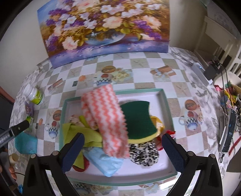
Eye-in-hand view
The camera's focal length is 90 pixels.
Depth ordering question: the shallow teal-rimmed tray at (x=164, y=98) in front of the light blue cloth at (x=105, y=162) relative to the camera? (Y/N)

N

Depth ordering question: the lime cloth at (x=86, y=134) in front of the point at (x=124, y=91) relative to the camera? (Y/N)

Y

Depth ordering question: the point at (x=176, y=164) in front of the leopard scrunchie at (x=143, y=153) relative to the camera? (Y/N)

Y

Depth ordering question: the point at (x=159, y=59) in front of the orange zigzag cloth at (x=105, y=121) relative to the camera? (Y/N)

N

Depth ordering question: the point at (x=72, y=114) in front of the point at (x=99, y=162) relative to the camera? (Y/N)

N

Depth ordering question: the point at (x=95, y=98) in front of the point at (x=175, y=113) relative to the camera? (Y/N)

Y

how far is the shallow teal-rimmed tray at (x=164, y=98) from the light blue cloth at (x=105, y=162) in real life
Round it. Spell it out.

twenty-two centimetres

